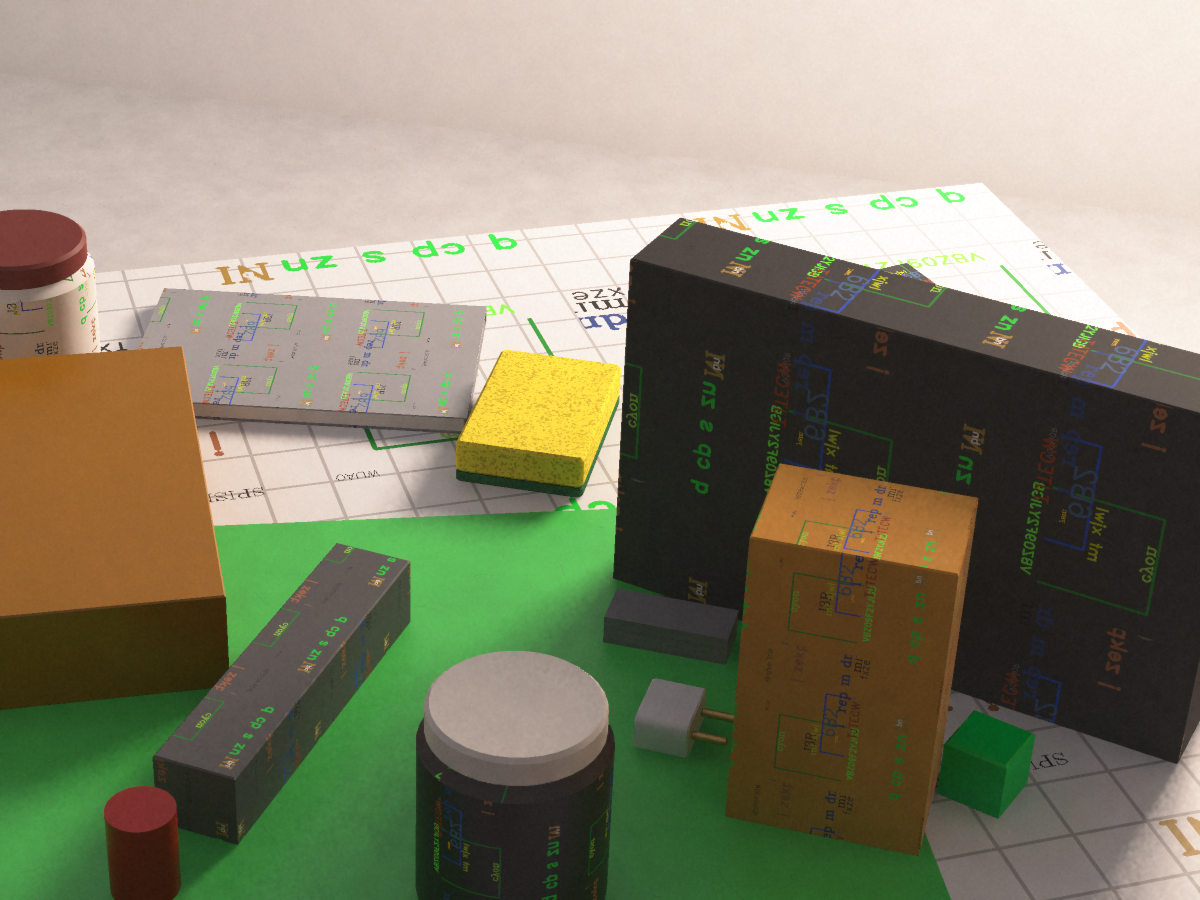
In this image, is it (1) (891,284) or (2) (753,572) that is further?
(1) (891,284)

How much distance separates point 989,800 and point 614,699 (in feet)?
0.630

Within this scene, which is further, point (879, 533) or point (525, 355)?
point (525, 355)

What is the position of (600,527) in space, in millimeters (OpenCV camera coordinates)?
(0, 43, 1336)

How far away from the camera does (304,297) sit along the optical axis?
1.528m

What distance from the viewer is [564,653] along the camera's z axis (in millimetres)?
1234

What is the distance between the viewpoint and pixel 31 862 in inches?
42.65

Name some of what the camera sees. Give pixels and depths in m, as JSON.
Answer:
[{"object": "book", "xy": [323, 358], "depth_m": 1.463}, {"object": "box", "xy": [847, 656], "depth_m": 1.066}]

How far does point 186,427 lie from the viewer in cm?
130.2

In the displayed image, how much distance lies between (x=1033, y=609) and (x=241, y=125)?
2.853 meters

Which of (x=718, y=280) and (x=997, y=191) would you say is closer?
(x=718, y=280)

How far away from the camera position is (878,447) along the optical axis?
1.175 metres

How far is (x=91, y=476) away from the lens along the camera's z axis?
1.256 m

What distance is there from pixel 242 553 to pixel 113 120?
2680mm

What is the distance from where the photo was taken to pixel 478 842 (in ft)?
3.322

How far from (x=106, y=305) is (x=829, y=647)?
647mm

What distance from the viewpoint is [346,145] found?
3807 millimetres

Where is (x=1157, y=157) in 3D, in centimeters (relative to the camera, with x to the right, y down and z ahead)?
(84.1, -44.1, 366.7)
